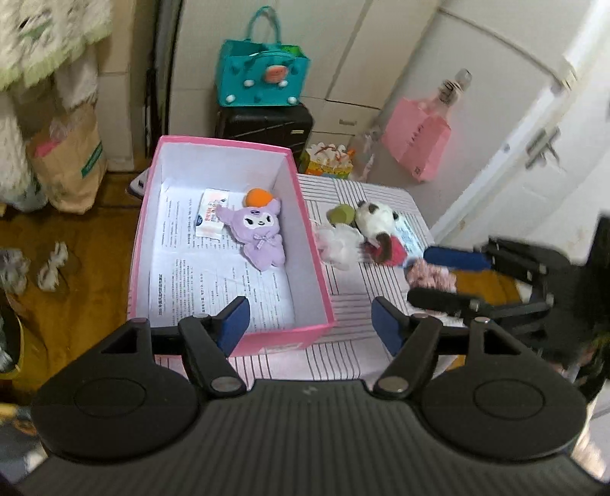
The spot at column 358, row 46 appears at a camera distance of 97.2 centimeters.
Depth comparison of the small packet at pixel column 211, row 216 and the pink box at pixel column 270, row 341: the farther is the small packet.
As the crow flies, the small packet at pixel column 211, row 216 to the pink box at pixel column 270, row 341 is 21.8 centimeters.
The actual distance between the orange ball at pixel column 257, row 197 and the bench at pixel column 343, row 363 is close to 27.6 centimeters.
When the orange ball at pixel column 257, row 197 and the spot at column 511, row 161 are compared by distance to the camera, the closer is the orange ball at pixel column 257, row 197.
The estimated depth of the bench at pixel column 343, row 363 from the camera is 36.1 centimeters.
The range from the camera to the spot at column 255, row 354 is 31.2 centimeters.
